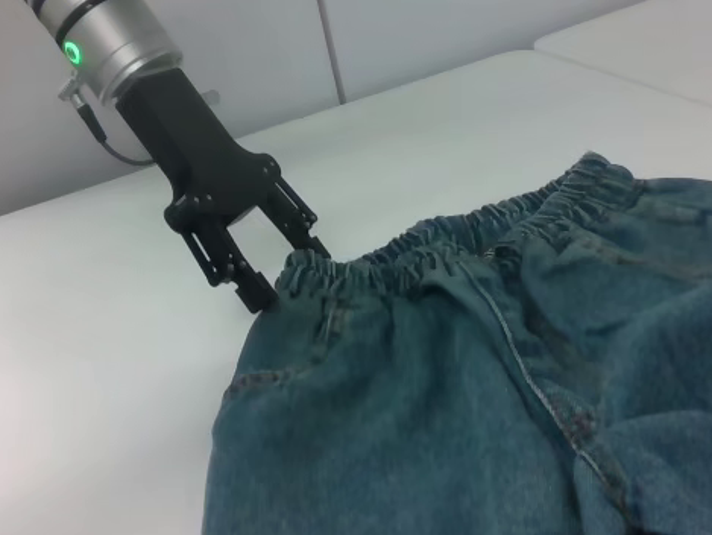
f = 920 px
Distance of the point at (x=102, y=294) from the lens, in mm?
650

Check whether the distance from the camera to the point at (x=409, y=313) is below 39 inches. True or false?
True

